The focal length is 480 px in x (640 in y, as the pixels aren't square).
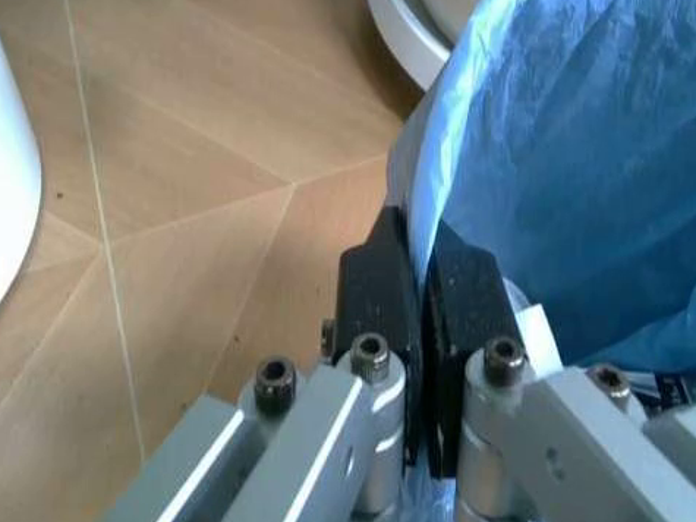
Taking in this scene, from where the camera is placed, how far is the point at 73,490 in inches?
15.61

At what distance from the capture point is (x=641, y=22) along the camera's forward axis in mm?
174

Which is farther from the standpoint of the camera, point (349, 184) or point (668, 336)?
point (349, 184)

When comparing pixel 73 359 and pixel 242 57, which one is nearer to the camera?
pixel 73 359

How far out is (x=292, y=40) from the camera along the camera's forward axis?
2.103 ft

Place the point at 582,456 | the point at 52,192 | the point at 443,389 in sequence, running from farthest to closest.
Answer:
the point at 52,192, the point at 443,389, the point at 582,456

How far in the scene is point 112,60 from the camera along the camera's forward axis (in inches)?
22.52

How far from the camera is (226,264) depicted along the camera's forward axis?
496 millimetres

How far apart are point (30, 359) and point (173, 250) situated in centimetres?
14.1

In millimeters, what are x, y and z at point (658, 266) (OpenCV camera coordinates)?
(156, 2, 228)

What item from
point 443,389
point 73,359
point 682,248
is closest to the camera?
point 443,389

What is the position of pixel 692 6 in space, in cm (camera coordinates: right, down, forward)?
(13.1, -7.3, 16.9)

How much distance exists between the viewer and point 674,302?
23.4 centimetres

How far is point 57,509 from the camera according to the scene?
390mm

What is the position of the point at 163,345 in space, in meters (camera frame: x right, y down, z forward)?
(-0.173, 0.059, 0.454)

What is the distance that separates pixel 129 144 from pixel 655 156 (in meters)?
0.505

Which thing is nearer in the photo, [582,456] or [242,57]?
[582,456]

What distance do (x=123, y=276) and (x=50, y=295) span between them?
0.063 meters

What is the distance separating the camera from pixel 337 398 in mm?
81

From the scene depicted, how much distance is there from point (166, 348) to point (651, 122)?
1.345 ft

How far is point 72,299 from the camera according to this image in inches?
17.91

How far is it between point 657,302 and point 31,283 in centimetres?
50.5

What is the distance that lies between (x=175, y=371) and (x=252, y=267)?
0.354 ft
